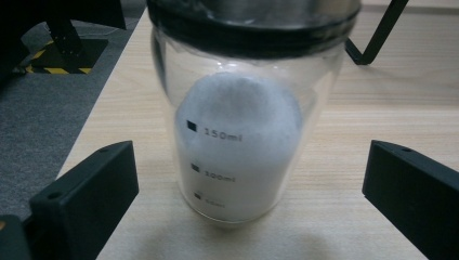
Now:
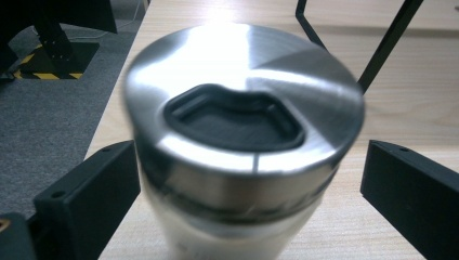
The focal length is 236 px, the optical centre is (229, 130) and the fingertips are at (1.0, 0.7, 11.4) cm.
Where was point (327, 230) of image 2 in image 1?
[334, 174]
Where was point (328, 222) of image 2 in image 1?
[335, 168]
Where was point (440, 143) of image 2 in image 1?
[455, 104]
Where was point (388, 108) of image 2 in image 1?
[399, 73]
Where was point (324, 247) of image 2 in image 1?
[330, 190]
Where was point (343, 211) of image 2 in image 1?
[351, 159]
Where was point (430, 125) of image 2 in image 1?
[444, 88]
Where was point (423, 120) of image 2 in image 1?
[437, 84]
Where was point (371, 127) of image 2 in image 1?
[383, 88]
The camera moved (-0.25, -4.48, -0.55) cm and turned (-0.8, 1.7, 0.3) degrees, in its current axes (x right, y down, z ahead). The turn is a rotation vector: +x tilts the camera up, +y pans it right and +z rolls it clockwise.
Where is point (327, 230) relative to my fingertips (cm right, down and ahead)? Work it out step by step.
In image 1: (334, 174)
Lens distortion: small
Corrected for the turn = (334, 174) rotated by (0.8, -1.7, -0.3) degrees = (326, 170)
Disparity in y = 170 - 230 = -60 px
Pixels from centre = 170 - 130 = 40 px
Depth = (focal length · move down - pixels from centre · move ahead) / disparity = (236 · (-4.48) - 40 · (-0.55)) / (-60) = (-1057.28 - (-22)) / (-60) = -1035.28 / (-60) = 17.3 cm
Right of the camera = (x - centre x) · depth / focal length = (327 - 229) · 17.3 / 236 = 7.2 cm
Down from the camera = (y - centre y) · depth / focal length = (230 - 130) · 17.3 / 236 = 7.3 cm
Offset = (right, down, depth) - fingertips = (7.2, 7.3, 17.3) - (1.0, 0.7, 11.4) = (6.2, 6.6, 5.9) cm
If I closed now, would that point be between the fingertips? no
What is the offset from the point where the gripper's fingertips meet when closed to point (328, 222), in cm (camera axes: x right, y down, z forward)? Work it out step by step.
In image 1: (335, 168)
Lens distortion: small
Corrected for the turn = (335, 168) rotated by (0.8, -1.7, -0.3) degrees = (327, 164)
Disparity in y = 164 - 222 = -58 px
Pixels from centre = 164 - 130 = 34 px
Depth = (focal length · move down - pixels from centre · move ahead) / disparity = (236 · (-4.48) - 34 · (-0.55)) / (-58) = (-1057.28 - (-18.7)) / (-58) = -1038.58 / (-58) = 17.9 cm
Right of the camera = (x - centre x) · depth / focal length = (328 - 229) · 17.9 / 236 = 7.5 cm
Down from the camera = (y - centre y) · depth / focal length = (222 - 130) · 17.9 / 236 = 7.0 cm
Offset = (right, down, depth) - fingertips = (7.5, 7.0, 17.9) - (1.0, 0.7, 11.4) = (6.5, 6.3, 6.5) cm
If I closed now, would that point be between the fingertips? no
